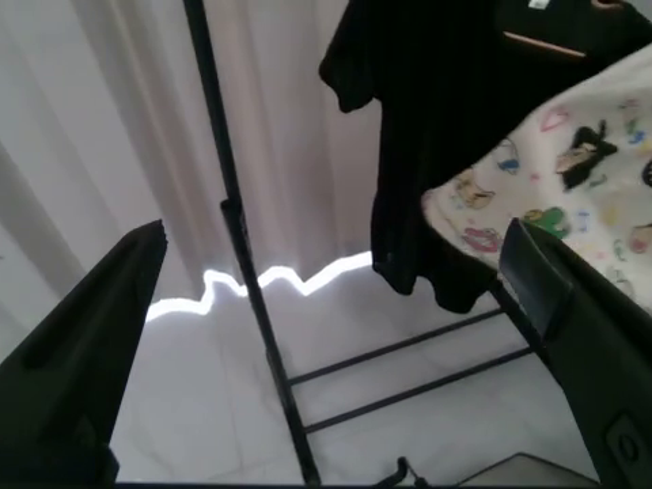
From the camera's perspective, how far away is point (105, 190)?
40.93 inches

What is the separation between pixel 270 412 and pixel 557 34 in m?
1.004

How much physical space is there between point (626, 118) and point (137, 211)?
40.85 inches

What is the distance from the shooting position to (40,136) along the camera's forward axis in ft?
2.937

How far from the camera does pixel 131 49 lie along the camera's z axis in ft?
2.794

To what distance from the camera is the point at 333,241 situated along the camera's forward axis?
1.390m

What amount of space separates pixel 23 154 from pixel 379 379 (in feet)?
3.374

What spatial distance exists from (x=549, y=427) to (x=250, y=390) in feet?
2.455

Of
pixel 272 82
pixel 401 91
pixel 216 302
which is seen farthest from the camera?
pixel 216 302

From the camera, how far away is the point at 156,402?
3.749ft

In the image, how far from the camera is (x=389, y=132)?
2.623 feet

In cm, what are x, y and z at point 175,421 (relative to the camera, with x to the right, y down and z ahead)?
(-39.3, 46.5, 111.5)

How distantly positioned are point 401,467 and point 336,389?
0.251 meters

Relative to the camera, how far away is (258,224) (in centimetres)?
127.7

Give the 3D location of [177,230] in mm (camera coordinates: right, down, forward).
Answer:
(-414, -40, 1192)

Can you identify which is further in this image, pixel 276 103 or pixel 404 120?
pixel 276 103

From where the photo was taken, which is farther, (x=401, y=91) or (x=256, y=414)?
(x=256, y=414)

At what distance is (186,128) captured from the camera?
101.9 centimetres

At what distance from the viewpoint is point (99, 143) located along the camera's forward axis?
944mm

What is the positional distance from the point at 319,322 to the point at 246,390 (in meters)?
0.286

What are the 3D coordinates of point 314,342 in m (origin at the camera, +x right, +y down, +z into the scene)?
(-0.035, 0.284, 1.261)

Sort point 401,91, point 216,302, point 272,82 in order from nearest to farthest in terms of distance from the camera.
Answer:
point 401,91
point 272,82
point 216,302

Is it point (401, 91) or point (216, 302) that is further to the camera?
point (216, 302)
